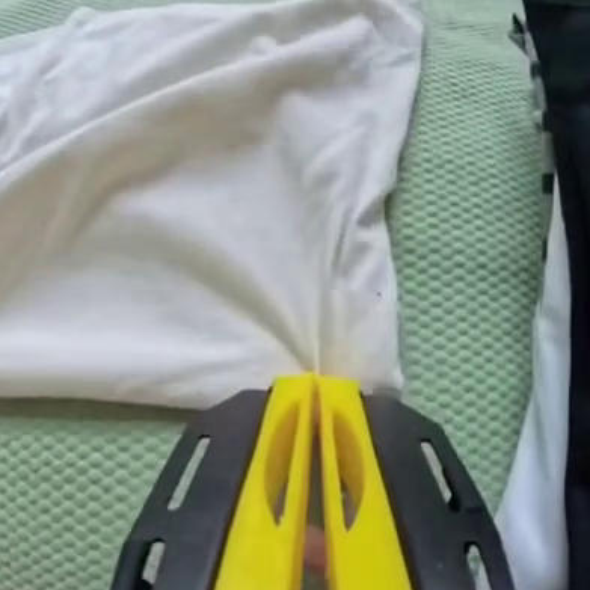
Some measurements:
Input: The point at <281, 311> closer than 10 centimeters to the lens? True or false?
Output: False
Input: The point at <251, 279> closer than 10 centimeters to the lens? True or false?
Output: False
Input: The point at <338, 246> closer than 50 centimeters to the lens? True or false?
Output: True
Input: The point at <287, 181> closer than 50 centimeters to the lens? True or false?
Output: True
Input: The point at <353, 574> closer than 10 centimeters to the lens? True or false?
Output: True
